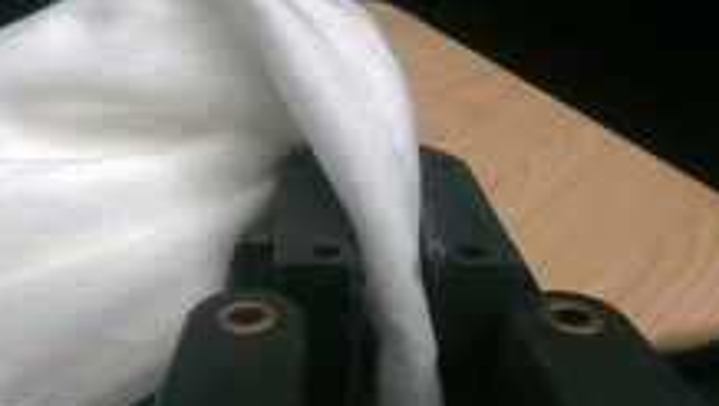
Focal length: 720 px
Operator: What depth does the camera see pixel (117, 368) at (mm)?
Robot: Around 104 millimetres
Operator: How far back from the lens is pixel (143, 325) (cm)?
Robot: Around 10.4 centimetres
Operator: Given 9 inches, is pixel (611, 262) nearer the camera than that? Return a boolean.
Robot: False
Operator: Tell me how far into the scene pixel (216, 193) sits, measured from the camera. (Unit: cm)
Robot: Around 11.0 centimetres
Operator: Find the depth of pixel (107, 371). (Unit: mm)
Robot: Around 103 millimetres
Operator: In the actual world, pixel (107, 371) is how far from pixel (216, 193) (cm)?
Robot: Around 3.1 centimetres
